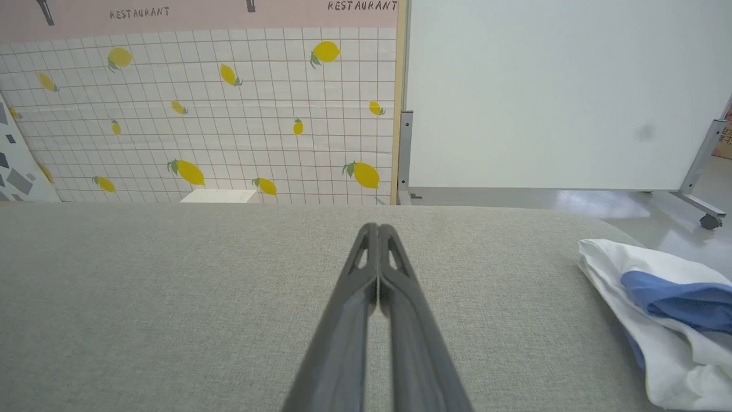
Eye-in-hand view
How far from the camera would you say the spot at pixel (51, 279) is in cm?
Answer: 28.0 cm or so.
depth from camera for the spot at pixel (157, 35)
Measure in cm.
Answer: Roughly 75.2 cm from the viewpoint.
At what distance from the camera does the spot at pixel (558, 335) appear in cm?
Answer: Its depth is about 22.3 cm.
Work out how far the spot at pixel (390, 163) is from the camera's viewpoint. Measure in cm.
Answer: The depth is 89.9 cm.
